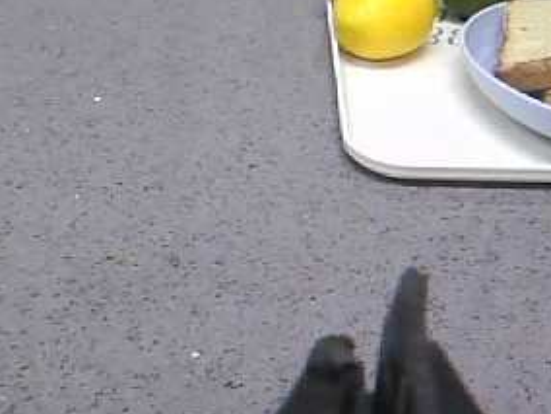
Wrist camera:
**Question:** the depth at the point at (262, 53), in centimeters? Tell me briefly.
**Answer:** Depth: 62.6 centimetres.

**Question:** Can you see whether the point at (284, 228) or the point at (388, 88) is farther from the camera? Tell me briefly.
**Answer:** The point at (388, 88) lies farther out.

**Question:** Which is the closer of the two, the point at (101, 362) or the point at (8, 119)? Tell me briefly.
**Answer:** The point at (101, 362) is closest.

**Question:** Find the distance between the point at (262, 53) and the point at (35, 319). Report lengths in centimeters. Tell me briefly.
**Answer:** Roughly 28.0 centimetres.

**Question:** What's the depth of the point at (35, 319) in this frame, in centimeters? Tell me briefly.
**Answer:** I'd say 40.5 centimetres.

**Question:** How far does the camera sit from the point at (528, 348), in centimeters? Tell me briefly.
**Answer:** Looks like 39.4 centimetres.

